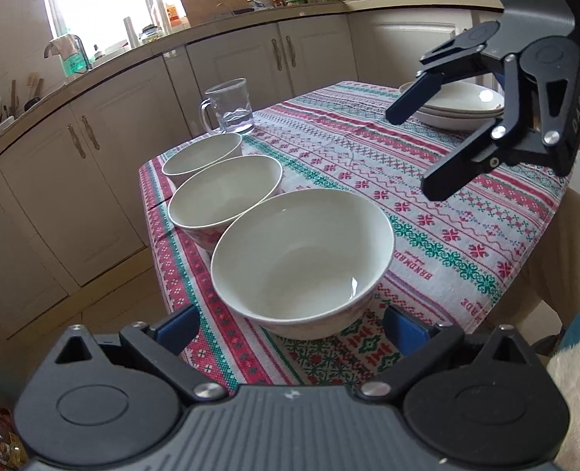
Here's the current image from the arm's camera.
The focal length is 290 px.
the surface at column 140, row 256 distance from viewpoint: 111 centimetres
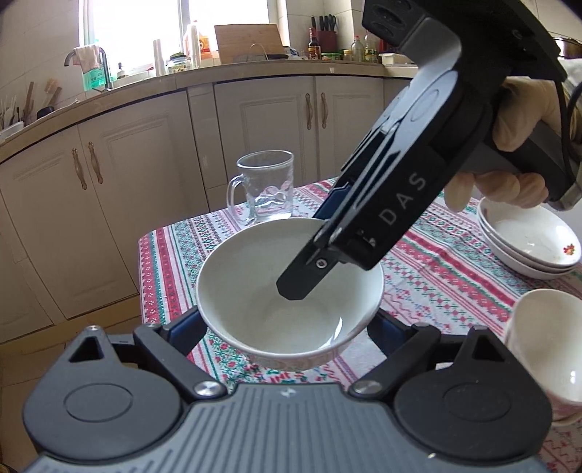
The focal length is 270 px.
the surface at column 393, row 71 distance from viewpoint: 90 centimetres
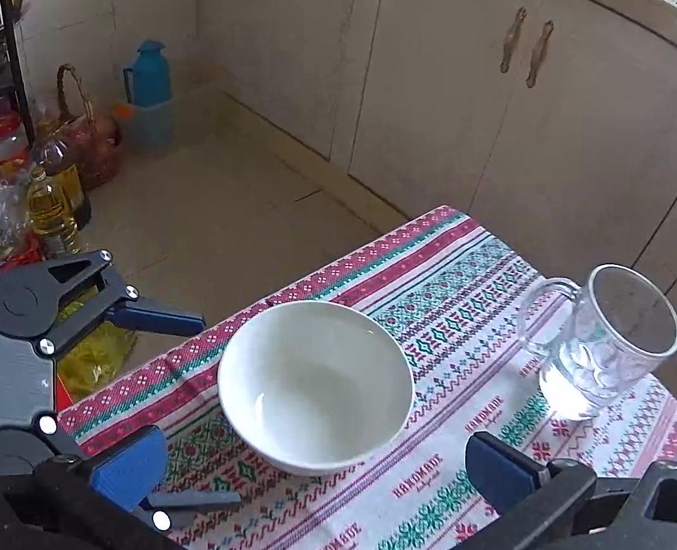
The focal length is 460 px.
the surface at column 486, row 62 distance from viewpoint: 84 centimetres
